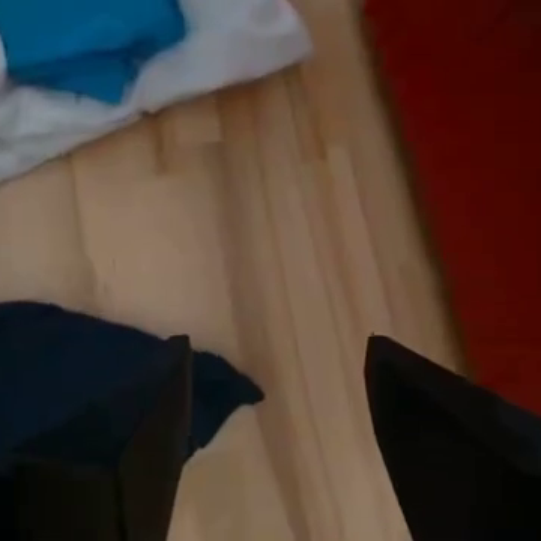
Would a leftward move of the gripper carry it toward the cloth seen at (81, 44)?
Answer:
yes
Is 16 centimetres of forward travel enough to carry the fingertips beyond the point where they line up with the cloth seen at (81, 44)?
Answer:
no
